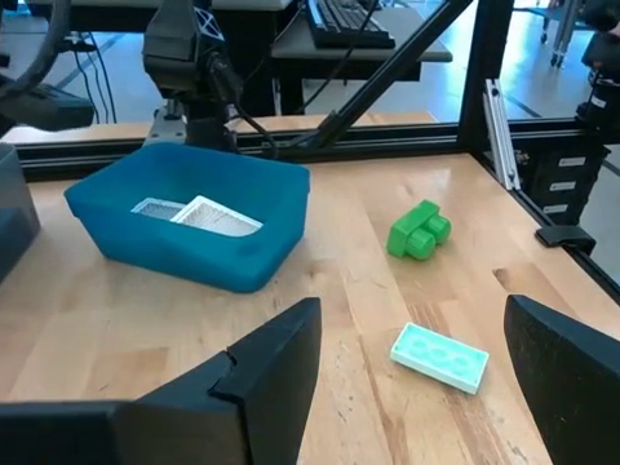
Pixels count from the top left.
> The green block at <416, 231> within 0.57 metres of the fingers' ends?
yes
> The pale teal block at <439, 358> within 0.1 metres of the fingers' ends?
no
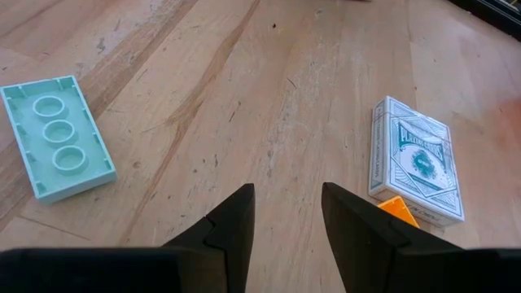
> The card pack at <417, 159> within 0.3 metres of the fingers' ends?
yes
> The mint block at <55, 136> within 0.2 metres of the fingers' ends?
yes
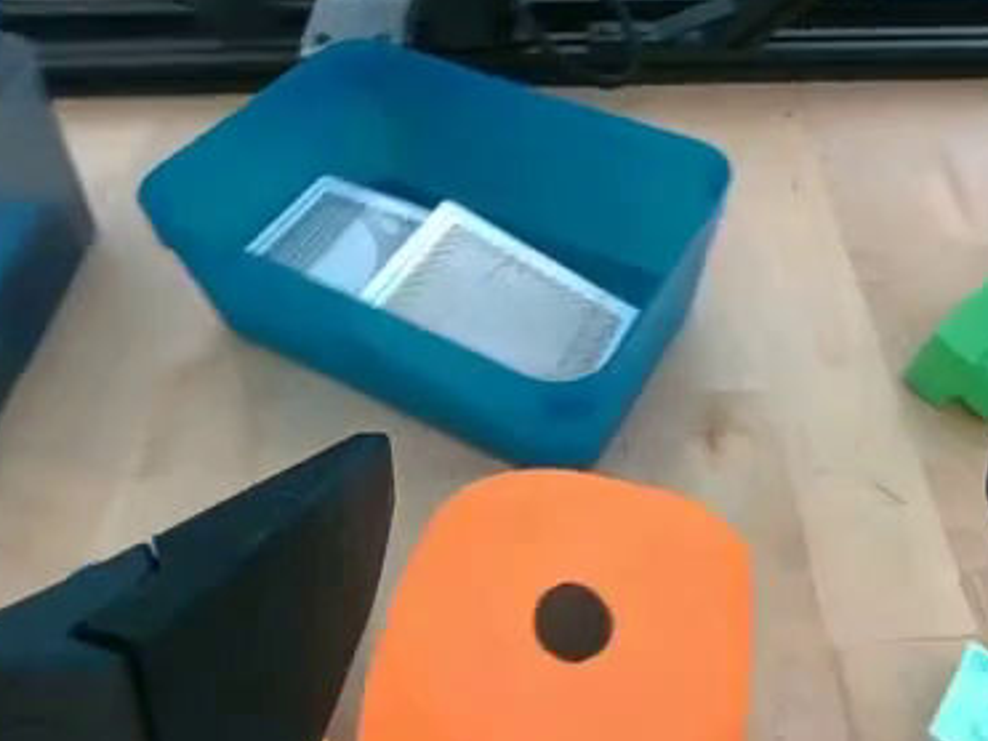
> The orange die within 0.05 metres of the fingers' ends?
no
